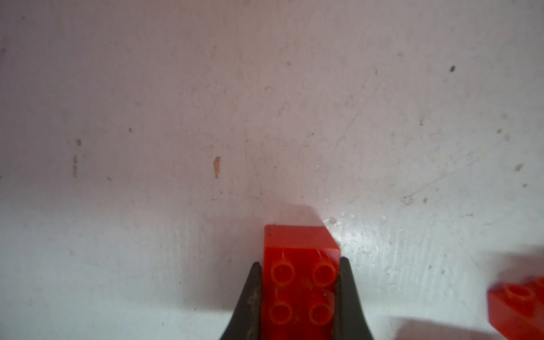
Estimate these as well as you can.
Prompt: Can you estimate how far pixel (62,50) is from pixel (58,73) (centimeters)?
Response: 1.0 cm

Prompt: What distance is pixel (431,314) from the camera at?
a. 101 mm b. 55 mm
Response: a

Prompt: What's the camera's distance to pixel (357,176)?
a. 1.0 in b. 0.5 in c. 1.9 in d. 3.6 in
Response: d

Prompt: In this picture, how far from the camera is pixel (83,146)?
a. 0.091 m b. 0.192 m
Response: a

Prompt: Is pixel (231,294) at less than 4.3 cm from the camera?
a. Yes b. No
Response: b

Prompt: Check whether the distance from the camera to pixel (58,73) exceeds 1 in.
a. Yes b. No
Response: a

